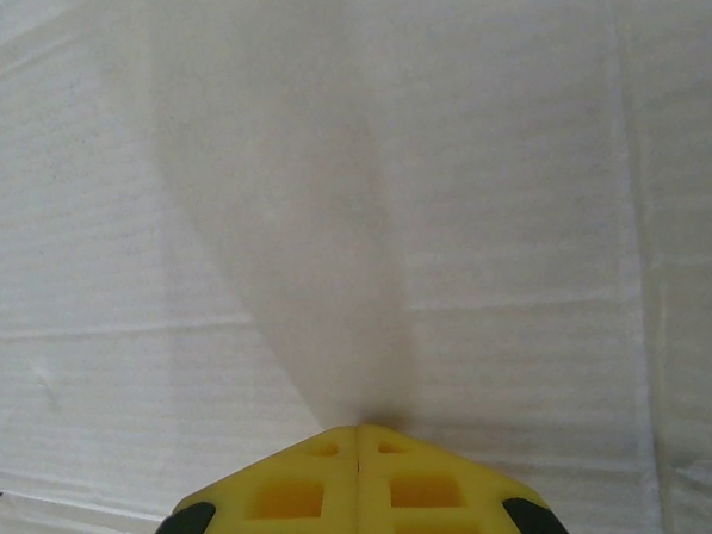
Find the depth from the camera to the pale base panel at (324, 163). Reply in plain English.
That's 0.090m.
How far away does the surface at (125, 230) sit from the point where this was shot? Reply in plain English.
Close to 0.113m.
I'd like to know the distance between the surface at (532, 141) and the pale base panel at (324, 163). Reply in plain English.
About 0.037m.
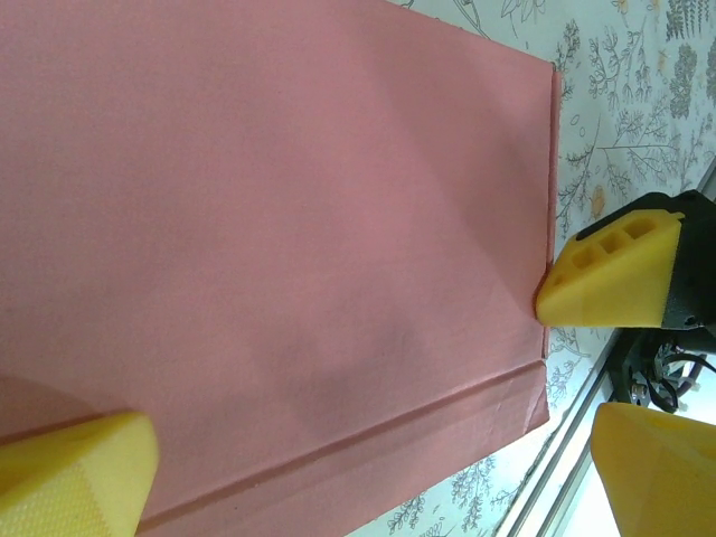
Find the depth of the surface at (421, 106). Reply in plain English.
That's 0.136m.
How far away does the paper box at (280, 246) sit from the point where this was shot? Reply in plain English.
Close to 0.110m.
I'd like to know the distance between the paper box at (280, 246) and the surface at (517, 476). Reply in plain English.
About 0.212m.
